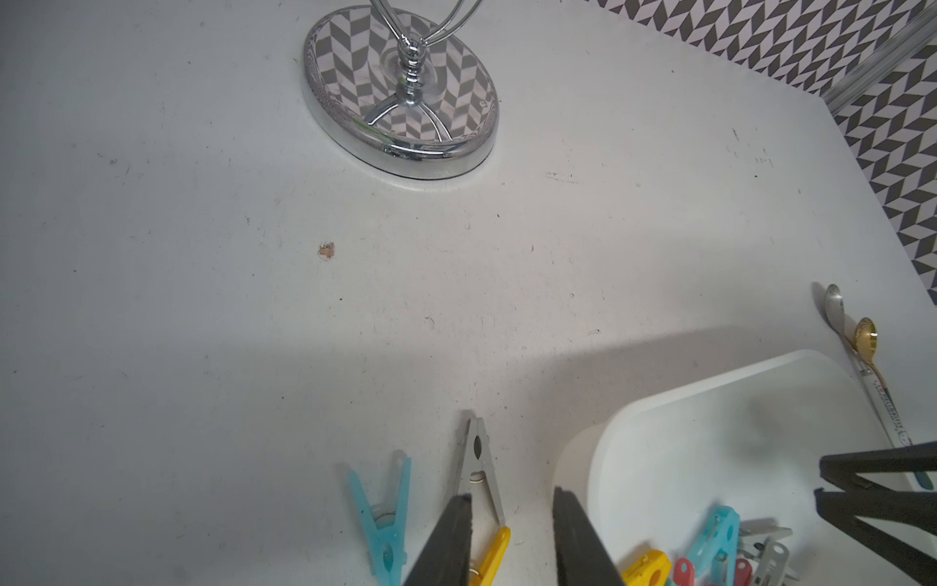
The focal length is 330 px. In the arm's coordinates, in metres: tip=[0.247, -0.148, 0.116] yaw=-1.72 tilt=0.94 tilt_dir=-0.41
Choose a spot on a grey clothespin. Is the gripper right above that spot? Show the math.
Grey clothespin: at (476, 470)
Where the gripper would land: (427, 480)
Gap right in the image ≈ 0.029 m
Gap up in the image ≈ 0.004 m
Image right, in the arm's axes = (cos(yaw), sin(yaw)) = (cos(-1.72), sin(-1.72)) = (-0.149, -0.989)
Image up, in the arm's axes = (-sin(yaw), cos(yaw)) = (0.989, -0.149)
Move = gap right × image right + gap up × image up = 0.029 × (-0.149, -0.989) + 0.004 × (0.989, -0.149) = (0.000, -0.029) m
Target = tip + move = (0.247, -0.148) + (0.000, -0.029) = (0.247, -0.177) m
Distance to move = √(0.000² + (-0.029)²) = 0.029 m
Lined up (within 0.02 m)? 0.029 ≥ 0.02, so no
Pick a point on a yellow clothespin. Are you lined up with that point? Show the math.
Yellow clothespin: at (492, 564)
Where the gripper would land: (427, 480)
Gap right in the image ≈ 0.037 m
Gap up in the image ≈ -0.037 m
Image right, in the arm's axes = (cos(yaw), sin(yaw)) = (cos(-1.72), sin(-1.72)) = (-0.149, -0.989)
Image up, in the arm's axes = (-sin(yaw), cos(yaw)) = (0.989, -0.149)
Move = gap right × image right + gap up × image up = 0.037 × (-0.149, -0.989) + (-0.037) × (0.989, -0.149) = (-0.042, -0.031) m
Target = tip + move = (0.247, -0.148) + (-0.042, -0.031) = (0.205, -0.179) m
Distance to move = √((-0.042)² + (-0.031)²) = 0.052 m
Lined up (within 0.02 m)? 0.052 ≥ 0.02, so no
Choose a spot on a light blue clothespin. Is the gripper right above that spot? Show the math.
Light blue clothespin: at (714, 548)
Where the gripper would land: (427, 480)
Gap right in the image ≈ 0.193 m
Gap up in the image ≈ -0.040 m
Image right, in the arm's axes = (cos(yaw), sin(yaw)) = (cos(-1.72), sin(-1.72)) = (-0.149, -0.989)
Image up, in the arm's axes = (-sin(yaw), cos(yaw)) = (0.989, -0.149)
Move = gap right × image right + gap up × image up = 0.193 × (-0.149, -0.989) + (-0.040) × (0.989, -0.149) = (-0.068, -0.185) m
Target = tip + move = (0.247, -0.148) + (-0.068, -0.185) = (0.179, -0.333) m
Distance to move = √((-0.068)² + (-0.185)²) = 0.197 m
Lined up (within 0.02 m)? 0.197 ≥ 0.02, so no
